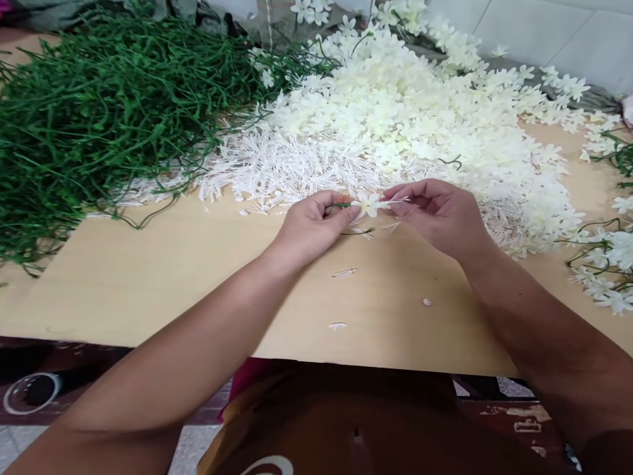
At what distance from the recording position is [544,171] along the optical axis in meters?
0.276

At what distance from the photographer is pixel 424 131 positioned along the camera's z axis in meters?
0.292

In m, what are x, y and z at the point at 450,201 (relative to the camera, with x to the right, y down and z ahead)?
(0.117, -0.042, 0.175)

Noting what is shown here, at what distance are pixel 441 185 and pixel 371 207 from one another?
0.072 m

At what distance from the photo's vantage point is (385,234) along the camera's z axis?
263 millimetres

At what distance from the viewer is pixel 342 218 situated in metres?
0.209

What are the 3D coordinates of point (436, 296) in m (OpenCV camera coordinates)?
(0.135, 0.088, 0.227)

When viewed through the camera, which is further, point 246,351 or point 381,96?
point 381,96

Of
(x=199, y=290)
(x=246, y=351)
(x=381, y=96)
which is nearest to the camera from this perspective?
(x=246, y=351)

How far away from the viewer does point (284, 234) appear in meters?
0.207

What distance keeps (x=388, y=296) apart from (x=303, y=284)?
0.095 m

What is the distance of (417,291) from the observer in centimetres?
23.3

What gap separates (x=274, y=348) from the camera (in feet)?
0.747

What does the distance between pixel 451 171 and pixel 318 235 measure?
21.0cm

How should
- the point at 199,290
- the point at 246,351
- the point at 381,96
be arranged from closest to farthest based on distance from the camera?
the point at 246,351, the point at 199,290, the point at 381,96

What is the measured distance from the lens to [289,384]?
1.020 feet

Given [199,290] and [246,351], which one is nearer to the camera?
[246,351]

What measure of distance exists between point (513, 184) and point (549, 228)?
0.314ft

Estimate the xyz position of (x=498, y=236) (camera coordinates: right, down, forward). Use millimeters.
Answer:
(231, -2, 245)

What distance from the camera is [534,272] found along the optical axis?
235 mm

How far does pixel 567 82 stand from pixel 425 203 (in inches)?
17.16

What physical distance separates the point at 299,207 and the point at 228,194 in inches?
5.23
